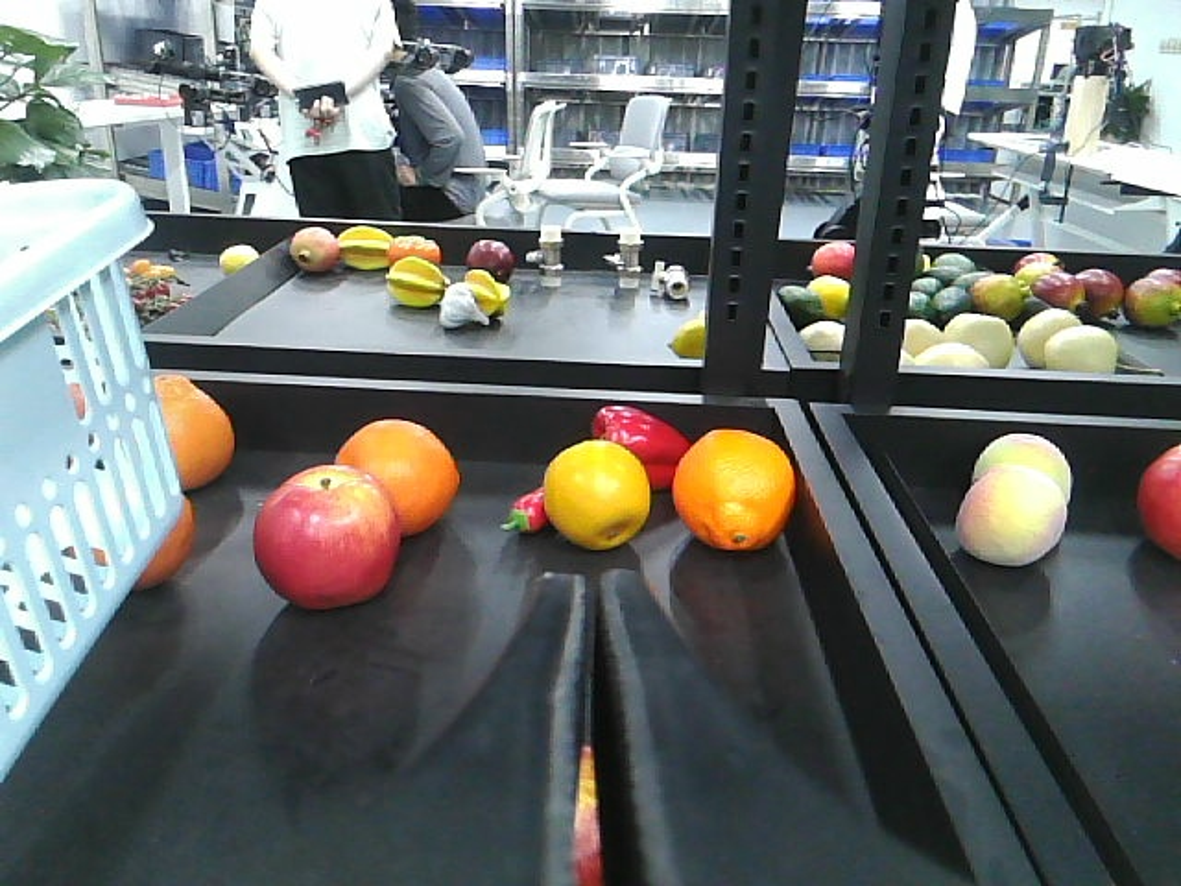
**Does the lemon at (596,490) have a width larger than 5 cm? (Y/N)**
Y.

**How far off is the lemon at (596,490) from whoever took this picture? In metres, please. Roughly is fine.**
0.67 m.

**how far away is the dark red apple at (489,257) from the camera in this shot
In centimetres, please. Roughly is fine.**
146 cm.

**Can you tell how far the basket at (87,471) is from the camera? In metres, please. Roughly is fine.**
0.36 m.

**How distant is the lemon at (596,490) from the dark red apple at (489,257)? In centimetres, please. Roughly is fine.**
86 cm.

